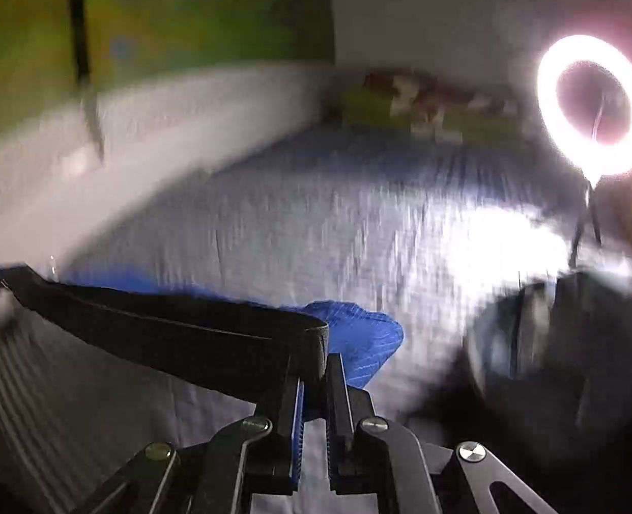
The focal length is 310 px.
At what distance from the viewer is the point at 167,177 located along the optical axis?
2.934 ft

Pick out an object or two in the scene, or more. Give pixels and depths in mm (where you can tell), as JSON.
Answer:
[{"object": "striped bedsheet", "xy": [313, 234], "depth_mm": 607}, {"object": "blue cloth", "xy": [364, 335]}, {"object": "ring light", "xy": [595, 104]}, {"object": "waistband", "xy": [171, 331]}]

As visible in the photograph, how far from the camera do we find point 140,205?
0.833 m

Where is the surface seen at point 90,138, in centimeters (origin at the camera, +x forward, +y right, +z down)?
(57.9, -54.2, -30.0)

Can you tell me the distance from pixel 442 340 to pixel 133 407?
0.404 metres

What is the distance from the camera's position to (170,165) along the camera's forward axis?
89.2 centimetres

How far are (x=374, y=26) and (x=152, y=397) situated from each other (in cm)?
190.9

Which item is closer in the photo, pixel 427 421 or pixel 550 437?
pixel 550 437

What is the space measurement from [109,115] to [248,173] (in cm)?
47.8

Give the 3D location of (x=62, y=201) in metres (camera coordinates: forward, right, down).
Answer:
(0.581, -0.622, -0.152)

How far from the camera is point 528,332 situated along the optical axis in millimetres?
272

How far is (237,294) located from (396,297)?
24.3 centimetres

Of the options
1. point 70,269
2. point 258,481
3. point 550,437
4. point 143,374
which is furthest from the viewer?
point 70,269

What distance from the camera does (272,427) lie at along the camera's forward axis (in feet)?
0.239

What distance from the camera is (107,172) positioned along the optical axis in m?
0.684

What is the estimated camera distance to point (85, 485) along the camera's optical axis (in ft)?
0.696

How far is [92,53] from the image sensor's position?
488 millimetres

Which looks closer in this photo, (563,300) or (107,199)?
(563,300)
